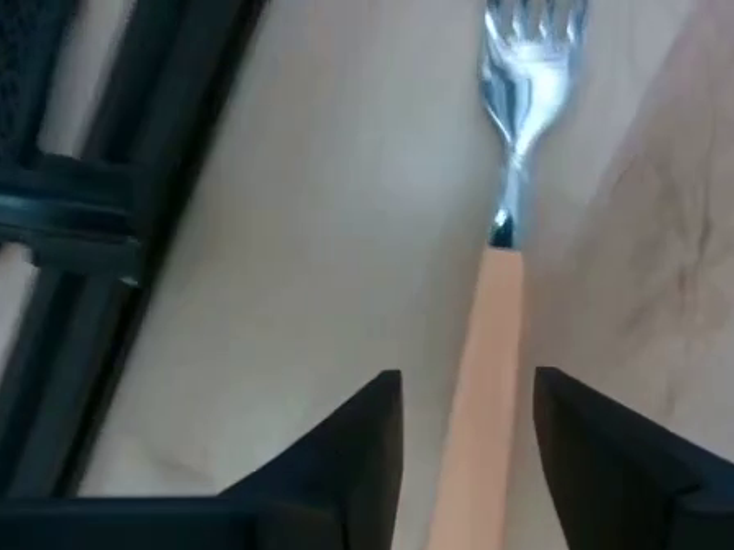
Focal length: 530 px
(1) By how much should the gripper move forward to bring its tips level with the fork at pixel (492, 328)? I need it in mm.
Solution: Roughly 24 mm.
